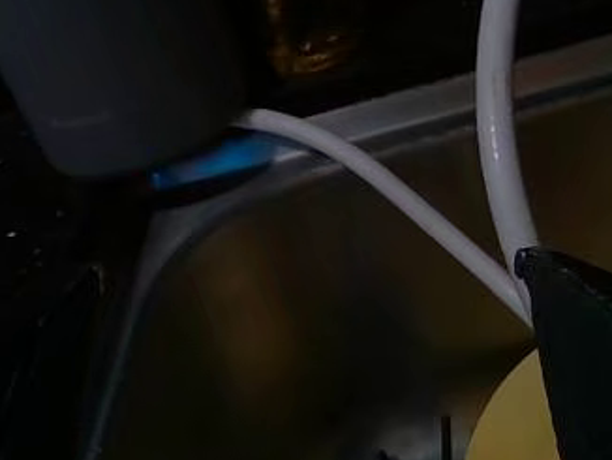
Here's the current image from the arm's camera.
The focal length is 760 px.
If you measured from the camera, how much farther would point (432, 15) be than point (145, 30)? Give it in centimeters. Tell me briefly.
8.6 cm behind.
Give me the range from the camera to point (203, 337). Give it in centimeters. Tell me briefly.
Depth: 34.5 cm.
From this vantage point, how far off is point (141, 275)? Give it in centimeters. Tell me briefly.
It's roughly 33.7 cm from the lens.
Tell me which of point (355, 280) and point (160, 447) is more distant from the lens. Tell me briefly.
That's point (355, 280).
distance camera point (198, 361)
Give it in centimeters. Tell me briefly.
33.7 cm.
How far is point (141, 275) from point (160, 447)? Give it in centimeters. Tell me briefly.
Around 7.9 cm, point to point.
